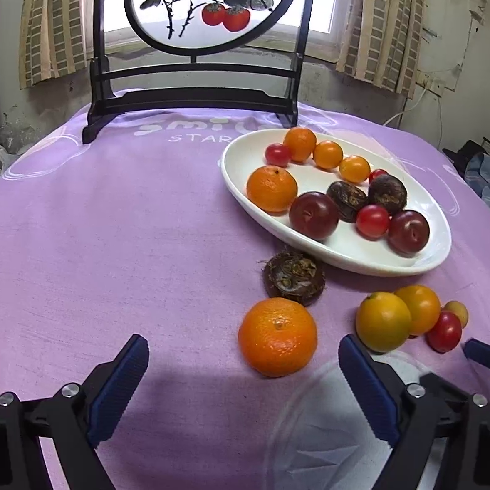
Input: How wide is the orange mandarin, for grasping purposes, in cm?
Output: 4.3
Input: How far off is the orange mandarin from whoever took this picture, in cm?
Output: 12.3
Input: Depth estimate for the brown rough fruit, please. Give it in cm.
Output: 16.4
